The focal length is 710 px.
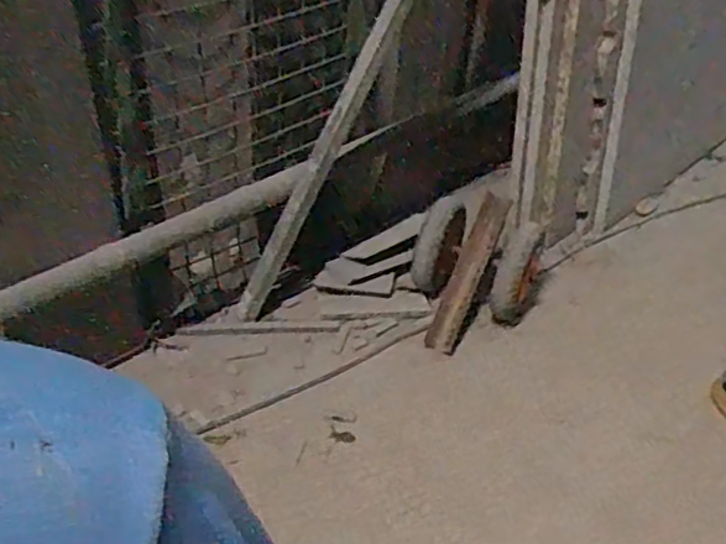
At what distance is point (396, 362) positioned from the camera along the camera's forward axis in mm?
1321

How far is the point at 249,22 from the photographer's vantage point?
1087mm

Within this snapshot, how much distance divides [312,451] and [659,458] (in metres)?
0.583

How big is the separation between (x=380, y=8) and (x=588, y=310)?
2.377ft

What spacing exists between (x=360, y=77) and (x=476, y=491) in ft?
2.401

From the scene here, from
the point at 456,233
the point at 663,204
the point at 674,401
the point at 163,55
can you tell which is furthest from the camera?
the point at 663,204

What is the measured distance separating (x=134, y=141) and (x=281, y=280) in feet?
1.413

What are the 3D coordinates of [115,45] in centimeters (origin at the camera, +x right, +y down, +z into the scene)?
(-33.9, -31.1, 96.9)

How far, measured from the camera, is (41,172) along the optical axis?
103.7cm

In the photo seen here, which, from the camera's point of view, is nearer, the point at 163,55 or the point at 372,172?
the point at 163,55

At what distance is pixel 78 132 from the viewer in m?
1.002

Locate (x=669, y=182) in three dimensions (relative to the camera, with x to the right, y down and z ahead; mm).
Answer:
(826, -241, 1908)

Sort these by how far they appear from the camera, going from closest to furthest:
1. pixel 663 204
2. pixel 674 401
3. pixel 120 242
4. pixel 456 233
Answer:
pixel 120 242 < pixel 674 401 < pixel 456 233 < pixel 663 204

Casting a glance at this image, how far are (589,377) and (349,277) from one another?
19.66 inches

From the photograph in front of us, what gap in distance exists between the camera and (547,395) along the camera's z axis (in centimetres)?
126.2

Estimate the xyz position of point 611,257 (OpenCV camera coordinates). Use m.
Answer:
(0.569, -0.033, 1.622)

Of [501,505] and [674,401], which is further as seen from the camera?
[674,401]

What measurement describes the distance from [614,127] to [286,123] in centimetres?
77.9

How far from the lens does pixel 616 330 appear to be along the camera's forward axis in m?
1.416

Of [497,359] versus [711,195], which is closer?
[497,359]

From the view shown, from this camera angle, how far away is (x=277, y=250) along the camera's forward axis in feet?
4.464

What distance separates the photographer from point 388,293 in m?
1.443

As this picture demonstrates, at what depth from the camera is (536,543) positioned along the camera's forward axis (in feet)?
3.423
